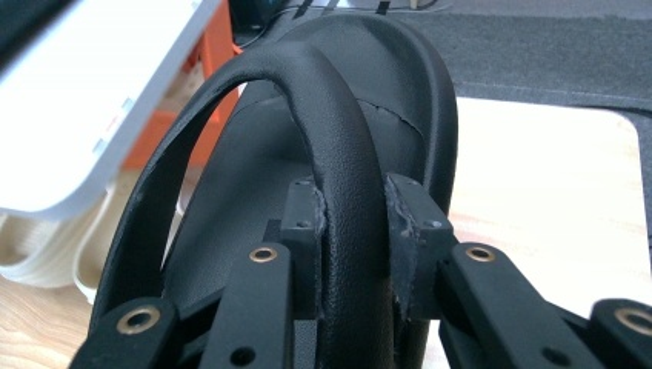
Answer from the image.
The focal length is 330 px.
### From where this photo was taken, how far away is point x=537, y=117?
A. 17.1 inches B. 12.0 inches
B

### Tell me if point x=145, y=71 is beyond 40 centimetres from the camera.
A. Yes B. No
B

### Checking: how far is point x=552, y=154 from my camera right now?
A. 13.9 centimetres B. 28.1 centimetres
B

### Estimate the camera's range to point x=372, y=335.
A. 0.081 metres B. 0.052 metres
A

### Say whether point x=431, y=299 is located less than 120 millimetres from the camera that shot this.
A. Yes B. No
A

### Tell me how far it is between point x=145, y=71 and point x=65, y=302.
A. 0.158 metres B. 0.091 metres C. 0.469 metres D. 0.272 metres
D

